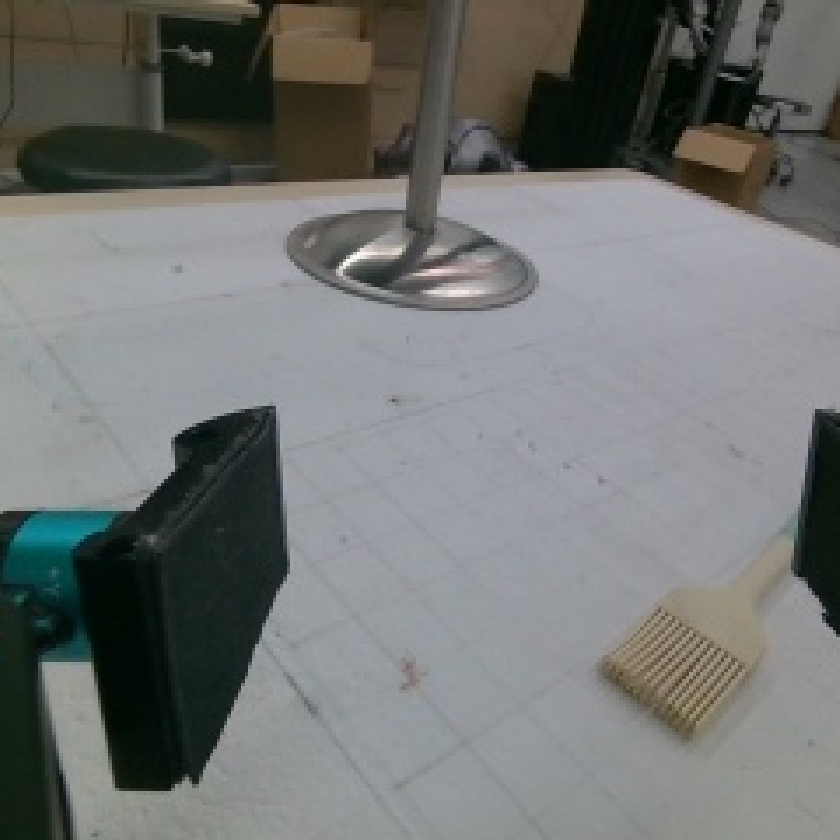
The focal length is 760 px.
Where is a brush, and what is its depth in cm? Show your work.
Pixel: (684, 663)
Endpoints: (684, 588), (756, 660)
Size in pixels = √((756 − 684)² + (660 − 588)²) = 102 px
Actual size ≈ 3.0 cm
Distance = focal length × actual size / size in pixels = 760 × 3.0 / 102 = 22.4 cm
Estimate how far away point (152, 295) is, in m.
0.359
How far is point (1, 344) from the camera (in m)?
0.302
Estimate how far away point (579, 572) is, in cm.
24.5
